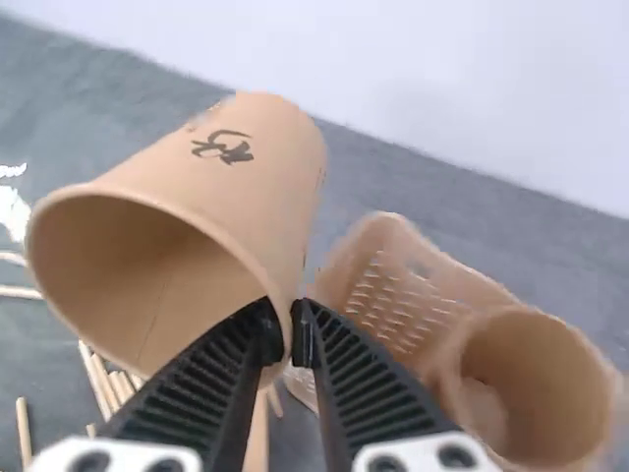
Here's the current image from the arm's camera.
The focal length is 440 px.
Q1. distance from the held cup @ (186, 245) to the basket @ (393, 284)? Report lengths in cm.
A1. 14.3 cm

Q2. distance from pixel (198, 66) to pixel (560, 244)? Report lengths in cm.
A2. 42.2 cm

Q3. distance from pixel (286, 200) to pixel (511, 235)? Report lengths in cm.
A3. 37.4 cm

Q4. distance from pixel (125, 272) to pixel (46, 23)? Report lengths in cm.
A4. 47.5 cm

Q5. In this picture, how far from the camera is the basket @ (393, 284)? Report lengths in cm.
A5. 27.9 cm

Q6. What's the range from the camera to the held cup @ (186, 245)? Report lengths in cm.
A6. 18.0 cm

